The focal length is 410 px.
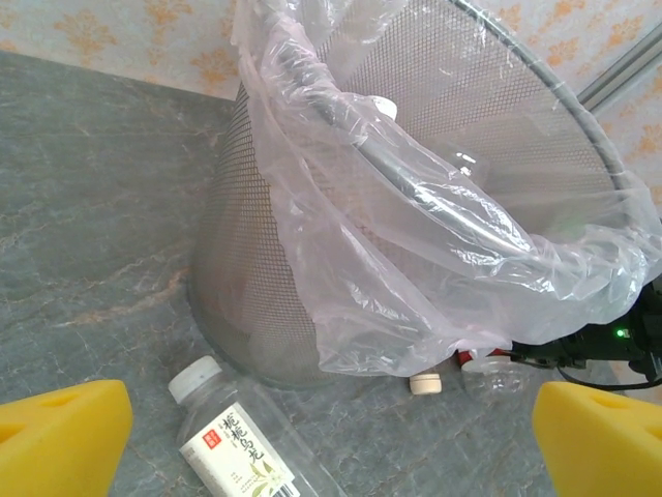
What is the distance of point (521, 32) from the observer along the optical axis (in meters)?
0.586

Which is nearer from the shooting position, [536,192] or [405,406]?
[536,192]

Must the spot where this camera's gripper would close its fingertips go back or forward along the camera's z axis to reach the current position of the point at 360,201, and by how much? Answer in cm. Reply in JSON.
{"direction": "forward", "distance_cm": 6.3}

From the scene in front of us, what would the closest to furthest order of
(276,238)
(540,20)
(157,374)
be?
(276,238)
(157,374)
(540,20)

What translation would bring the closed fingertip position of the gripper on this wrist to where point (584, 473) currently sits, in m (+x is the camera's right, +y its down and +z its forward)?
(0.050, 0.009, -0.014)

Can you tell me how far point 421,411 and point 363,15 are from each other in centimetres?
37.8

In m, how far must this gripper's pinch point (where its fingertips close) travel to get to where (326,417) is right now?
0.313

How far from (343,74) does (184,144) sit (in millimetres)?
226

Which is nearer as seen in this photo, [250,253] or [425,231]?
[425,231]

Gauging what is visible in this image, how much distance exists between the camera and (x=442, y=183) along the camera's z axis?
0.146 meters

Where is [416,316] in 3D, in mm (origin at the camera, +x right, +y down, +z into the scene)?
(40, 29, 179)

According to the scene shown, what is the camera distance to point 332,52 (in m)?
0.315

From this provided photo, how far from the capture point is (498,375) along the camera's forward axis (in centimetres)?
51.4

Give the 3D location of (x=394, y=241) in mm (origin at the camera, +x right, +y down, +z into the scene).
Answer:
(27, -3, 159)

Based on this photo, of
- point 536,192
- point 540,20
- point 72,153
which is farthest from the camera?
point 540,20

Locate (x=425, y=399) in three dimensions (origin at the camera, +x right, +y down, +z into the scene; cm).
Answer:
(10.9, 16.4, 44.3)

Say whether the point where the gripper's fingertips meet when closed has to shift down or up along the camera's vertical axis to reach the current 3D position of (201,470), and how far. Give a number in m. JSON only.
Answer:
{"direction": "down", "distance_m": 0.122}

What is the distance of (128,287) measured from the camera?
36.0cm

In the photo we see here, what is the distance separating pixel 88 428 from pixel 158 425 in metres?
0.273

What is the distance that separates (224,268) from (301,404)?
161 millimetres

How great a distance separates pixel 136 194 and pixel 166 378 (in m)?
0.190

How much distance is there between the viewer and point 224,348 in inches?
13.80

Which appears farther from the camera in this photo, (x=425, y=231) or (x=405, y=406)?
(x=405, y=406)

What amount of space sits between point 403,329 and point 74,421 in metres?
0.137

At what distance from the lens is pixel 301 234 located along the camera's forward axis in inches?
7.07

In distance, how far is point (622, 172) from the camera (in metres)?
0.269

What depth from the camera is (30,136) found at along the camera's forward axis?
1.283 ft
